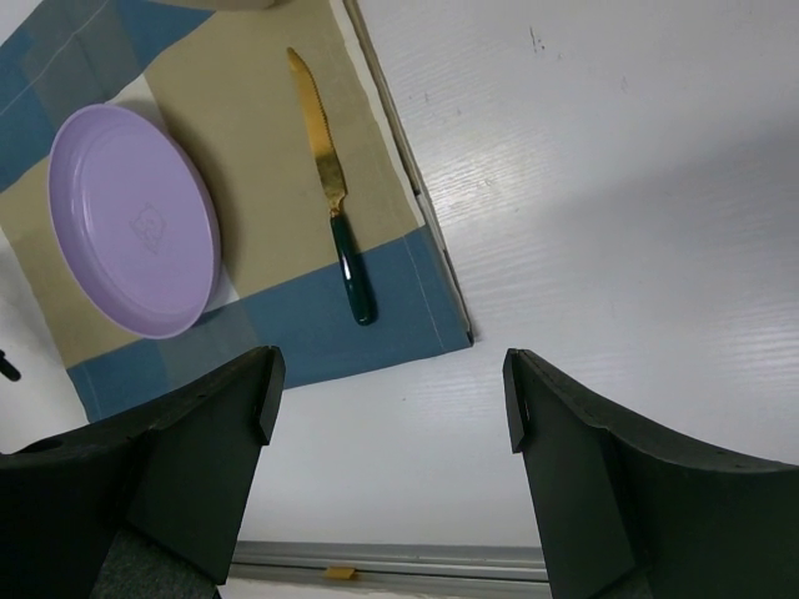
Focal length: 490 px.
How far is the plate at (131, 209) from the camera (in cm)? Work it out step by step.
Real size ≈ 19.6 cm
Edges: (78, 110), (187, 327)
Size in pixels = √((187 − 78)² + (327 − 110)²) = 243 px
Distance = focal length × real size ÷ size in pixels = 490 × 19.6 ÷ 243 = 39.5 cm
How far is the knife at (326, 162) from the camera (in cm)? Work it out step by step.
Real size ≈ 18.8 cm
Edges: (300, 58), (367, 323)
Size in pixels = √((367 − 300)² + (323 − 58)²) = 273 px
Distance = focal length × real size ÷ size in pixels = 490 × 18.8 ÷ 273 = 33.7 cm
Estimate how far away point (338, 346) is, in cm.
38.4
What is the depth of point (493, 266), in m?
0.319
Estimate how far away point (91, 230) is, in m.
0.461
